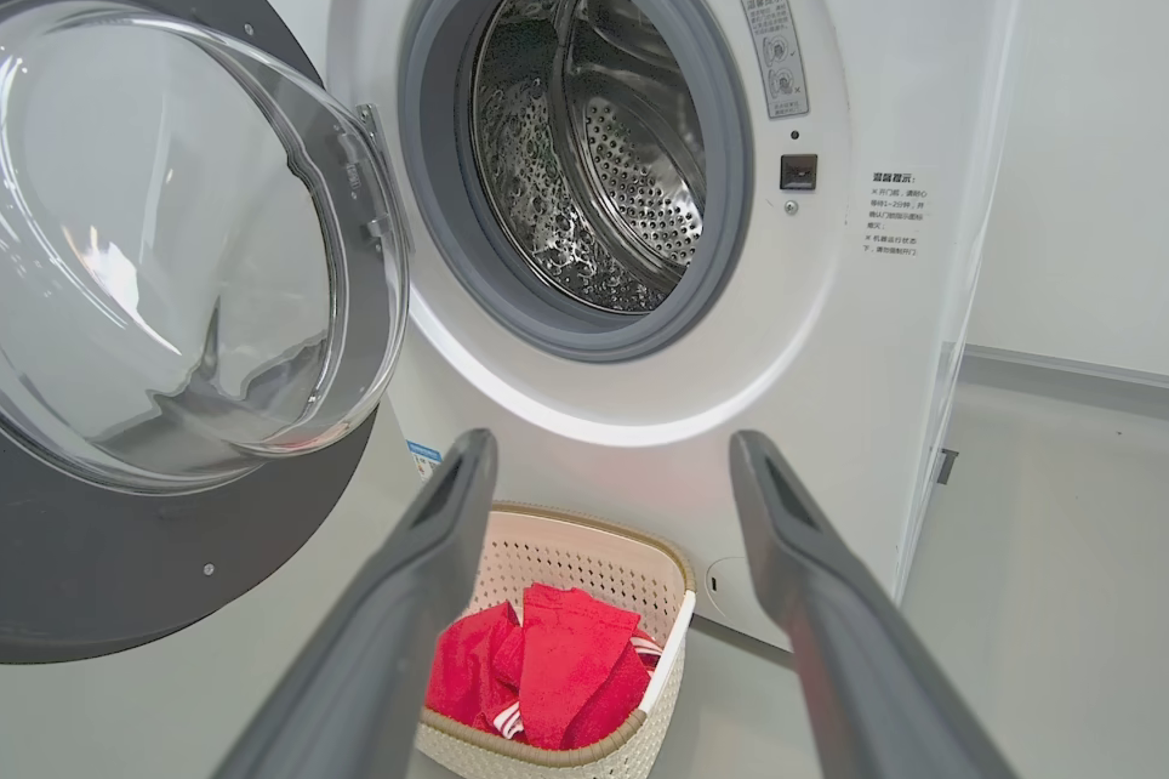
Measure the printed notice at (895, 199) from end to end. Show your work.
Actual span ≈ 4.4 cm
Endpoints: (892, 255), (898, 168)
Apparent span = √((898 − 892)² + (255 − 168)²) = 87 px
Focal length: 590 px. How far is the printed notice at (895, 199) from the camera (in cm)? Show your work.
Distance = focal length × actual span / apparent span = 590 × 4.4 / 87 = 29.8 cm
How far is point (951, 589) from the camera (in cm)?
61.9
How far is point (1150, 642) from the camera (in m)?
0.528
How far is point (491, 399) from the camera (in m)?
0.575
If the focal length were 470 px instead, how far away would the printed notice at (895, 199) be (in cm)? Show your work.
Distance = focal length × actual span / apparent span = 470 × 4.4 / 87 = 23.8 cm
